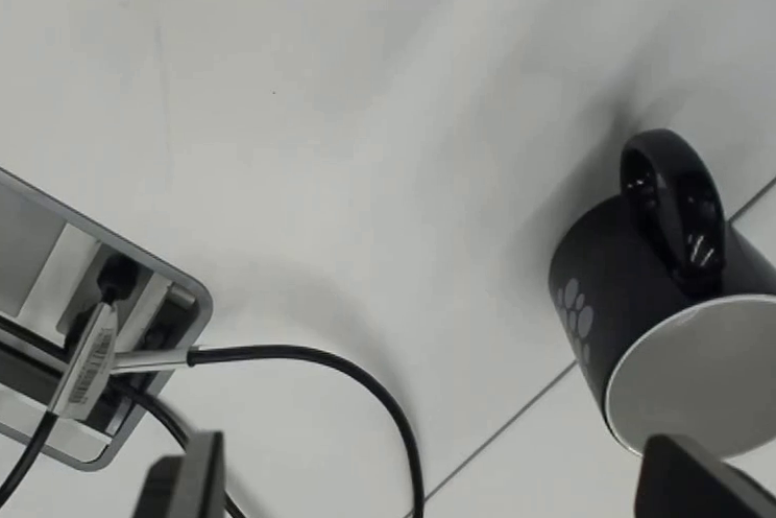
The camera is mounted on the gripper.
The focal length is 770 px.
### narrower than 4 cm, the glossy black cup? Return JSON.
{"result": false}

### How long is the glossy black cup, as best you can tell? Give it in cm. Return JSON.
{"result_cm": 12.5}

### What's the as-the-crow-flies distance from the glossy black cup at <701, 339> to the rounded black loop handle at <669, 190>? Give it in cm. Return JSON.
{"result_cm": 6.1}

